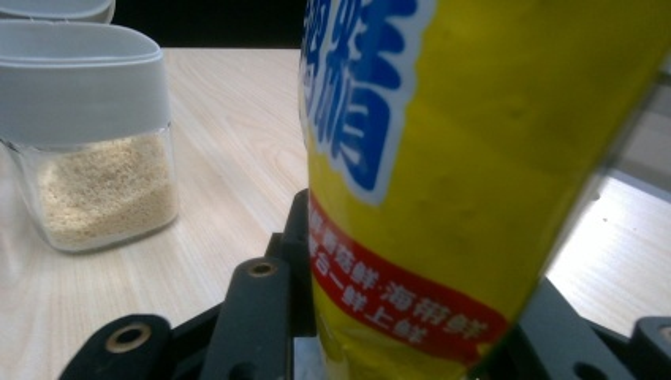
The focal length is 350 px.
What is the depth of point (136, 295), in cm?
17.0
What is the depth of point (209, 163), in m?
0.286
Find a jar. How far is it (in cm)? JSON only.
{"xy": [84, 108], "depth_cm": 14.7}
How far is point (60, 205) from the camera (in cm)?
17.2
